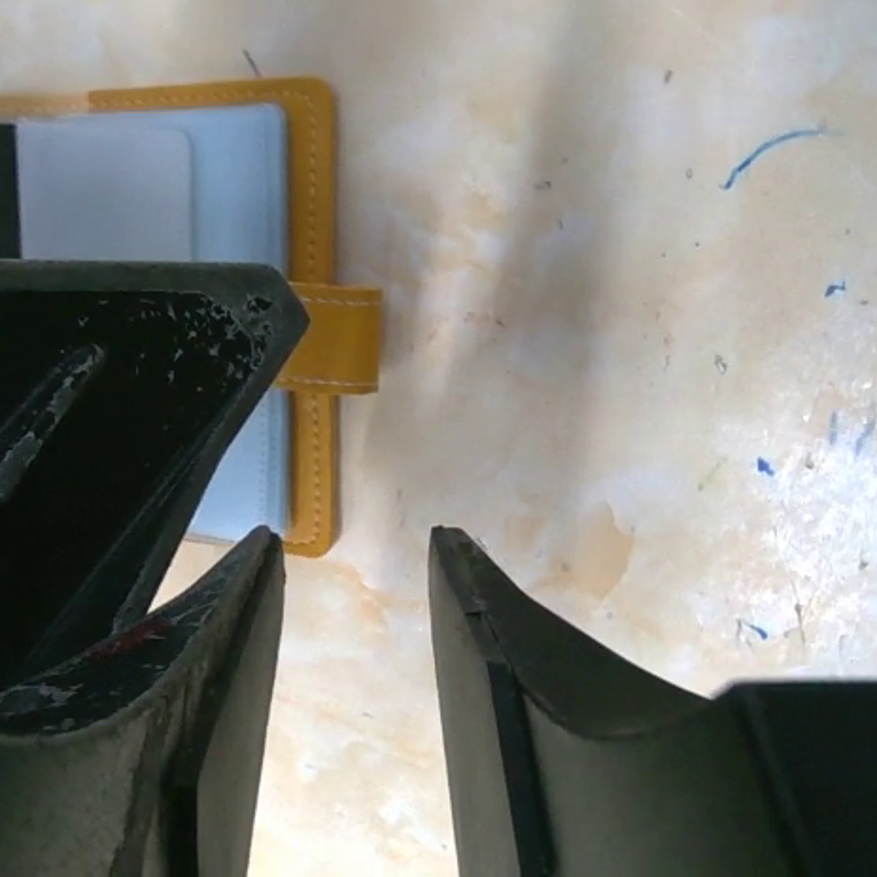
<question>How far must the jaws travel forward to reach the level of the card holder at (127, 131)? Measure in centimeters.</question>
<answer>About 8.5 cm.</answer>
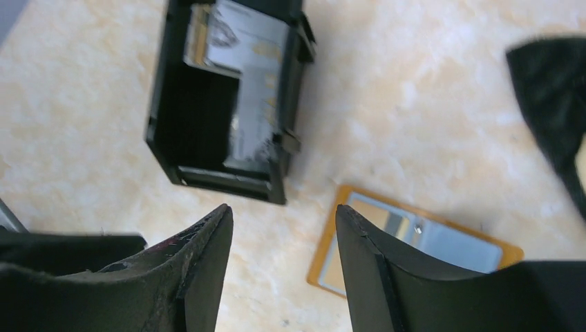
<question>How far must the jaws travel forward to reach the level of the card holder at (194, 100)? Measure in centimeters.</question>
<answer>About 15.9 cm.</answer>
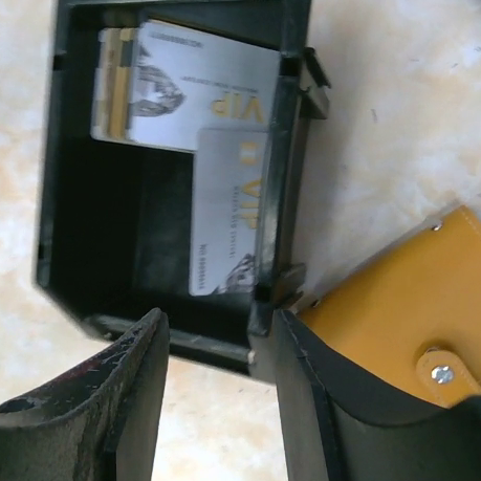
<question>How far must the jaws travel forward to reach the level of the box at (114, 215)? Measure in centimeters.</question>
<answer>About 10.5 cm.</answer>
